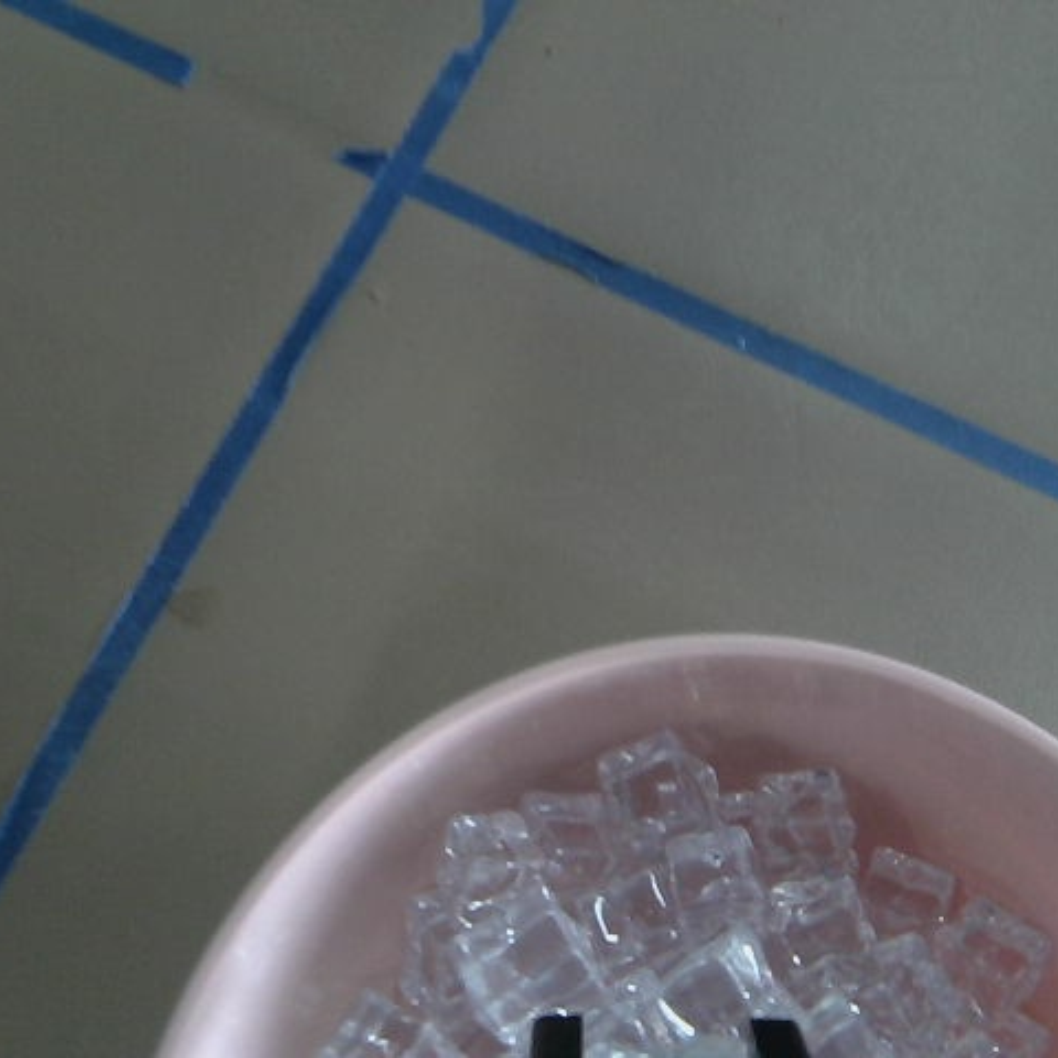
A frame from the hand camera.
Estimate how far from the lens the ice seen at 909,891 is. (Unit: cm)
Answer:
22.9 centimetres
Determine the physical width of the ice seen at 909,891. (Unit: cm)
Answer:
1.9 centimetres
